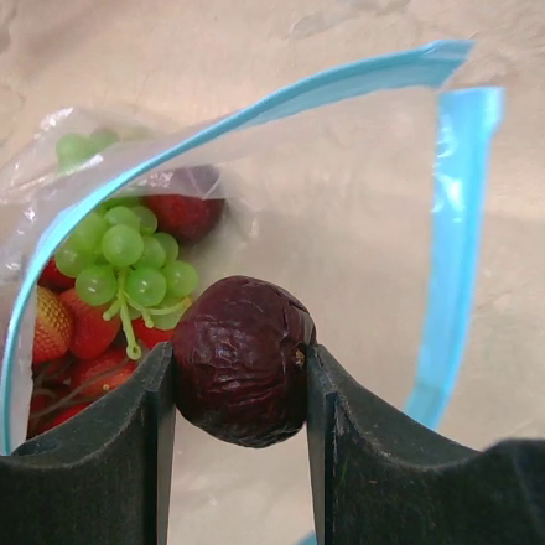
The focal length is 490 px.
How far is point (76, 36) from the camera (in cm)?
33.8
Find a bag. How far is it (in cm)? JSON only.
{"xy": [340, 216], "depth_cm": 26.2}
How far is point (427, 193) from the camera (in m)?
0.247
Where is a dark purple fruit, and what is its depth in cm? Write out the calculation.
Location: (245, 333)
Endpoints: (231, 442), (251, 278)
Size in the image = √((251 - 231)² + (442 - 278)²) = 165 px
Real size ≈ 4.5 cm
Distance = focal length × real size / size in the image = 490 × 4.5 / 165 = 13.4 cm
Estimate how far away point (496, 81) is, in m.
0.240
